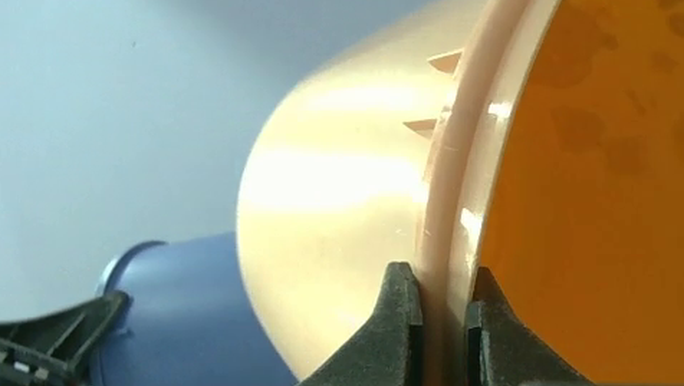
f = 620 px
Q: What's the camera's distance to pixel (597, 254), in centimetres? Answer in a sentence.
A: From the viewpoint of this photo, pixel (597, 254) is 19.7 cm away.
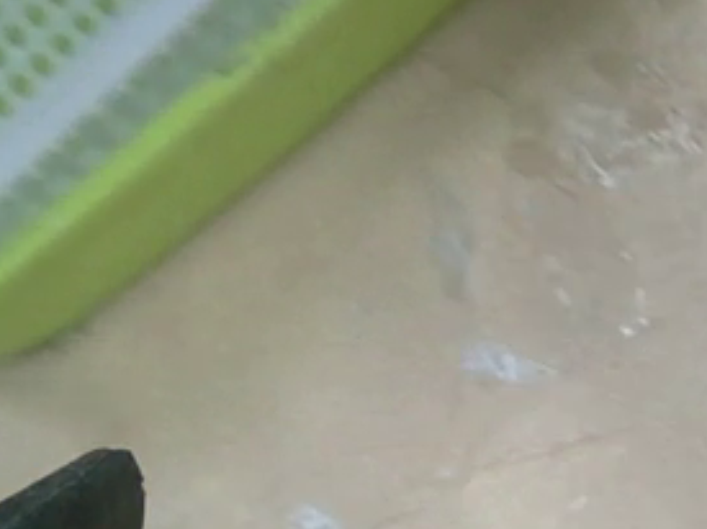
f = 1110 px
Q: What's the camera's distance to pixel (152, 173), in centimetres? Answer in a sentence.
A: From the viewpoint of this photo, pixel (152, 173) is 28.7 cm away.
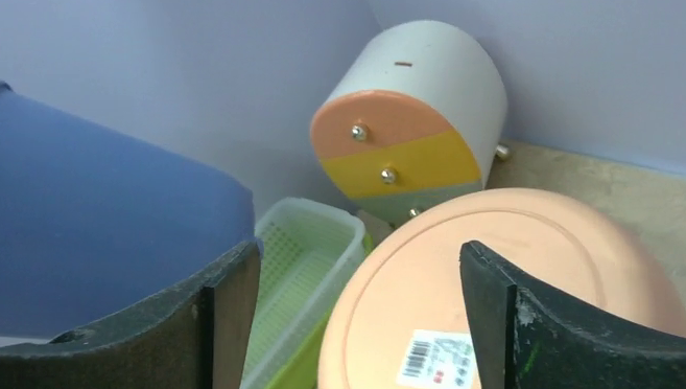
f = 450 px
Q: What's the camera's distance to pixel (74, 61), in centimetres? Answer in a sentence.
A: From the viewpoint of this photo, pixel (74, 61) is 63.1 cm away.
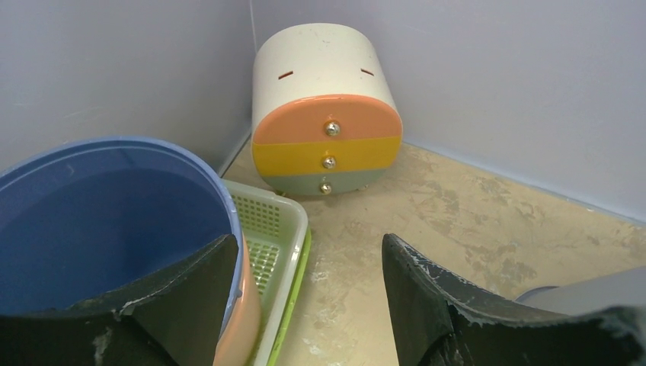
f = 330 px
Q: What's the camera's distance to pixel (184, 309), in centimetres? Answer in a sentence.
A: From the viewpoint of this photo, pixel (184, 309) is 9.1 cm away.
